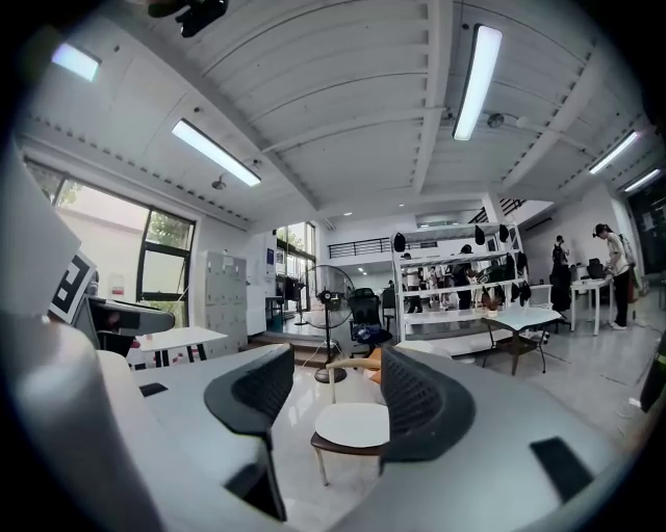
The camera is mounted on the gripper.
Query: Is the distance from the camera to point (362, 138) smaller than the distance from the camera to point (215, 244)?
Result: Yes
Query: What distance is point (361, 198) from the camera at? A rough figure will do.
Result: It's roughly 11 feet from the lens.
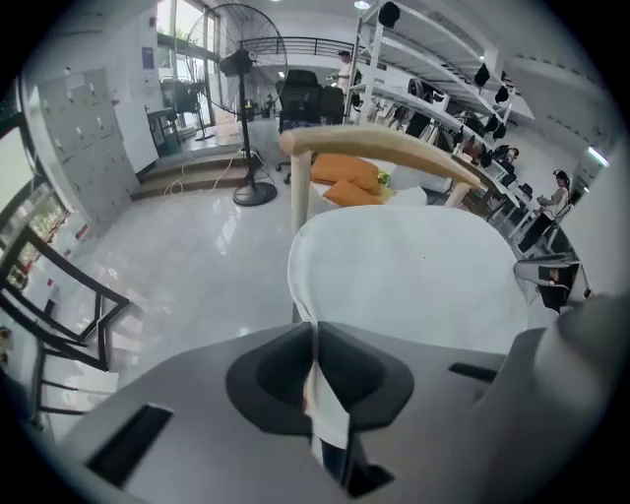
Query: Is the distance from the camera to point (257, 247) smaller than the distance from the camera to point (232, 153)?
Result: Yes
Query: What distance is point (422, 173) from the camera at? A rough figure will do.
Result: It's roughly 7 feet from the lens.
